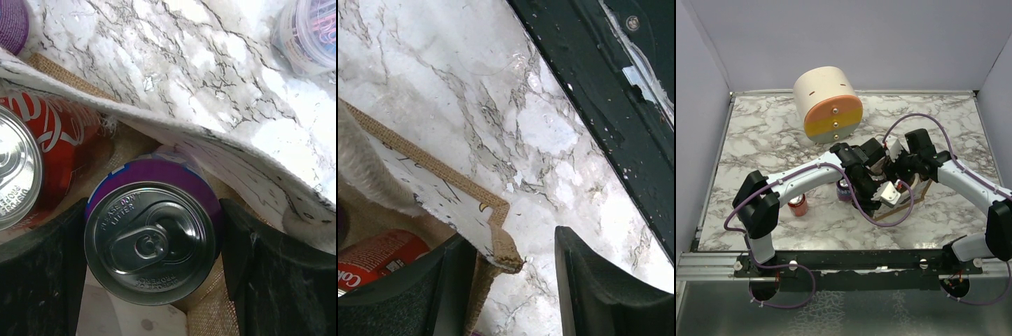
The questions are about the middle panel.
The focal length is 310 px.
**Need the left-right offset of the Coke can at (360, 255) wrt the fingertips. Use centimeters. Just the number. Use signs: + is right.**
-9.1

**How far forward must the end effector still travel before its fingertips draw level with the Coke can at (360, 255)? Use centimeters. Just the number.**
0.7

